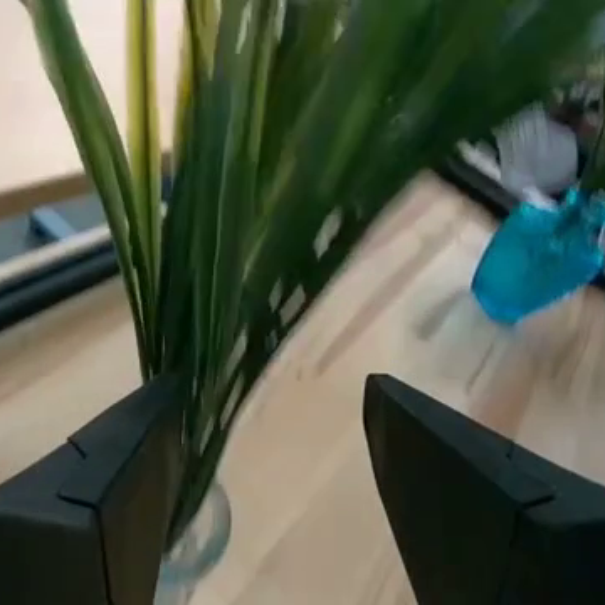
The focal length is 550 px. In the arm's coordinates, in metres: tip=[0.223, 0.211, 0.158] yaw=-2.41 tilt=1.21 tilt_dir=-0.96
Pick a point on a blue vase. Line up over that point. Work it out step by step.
Blue vase: at (541, 259)
Where the gripper would land: below the picture
Offset right in the picture ≈ 0.300 m
Offset up in the picture ≈ 0.301 m
Picture right, in the arm's axes = (cos(yaw), sin(yaw)) = (cos(-2.41), sin(-2.41)) = (-0.744, -0.668)
Picture up, in the arm's axes = (-sin(yaw), cos(yaw)) = (0.668, -0.744)
Move = offset right × picture right + offset up × picture up = 0.300 × (-0.744, -0.668) + 0.301 × (0.668, -0.744) = (-0.022, -0.424) m
Goal = tip + move = (0.223, 0.211) + (-0.022, -0.424) = (0.201, -0.213) m
Distance to move = √((-0.022)² + (-0.424)²) = 0.425 m
Lined up before the move (within 0.02 m)? 0.425 ≥ 0.02, so no
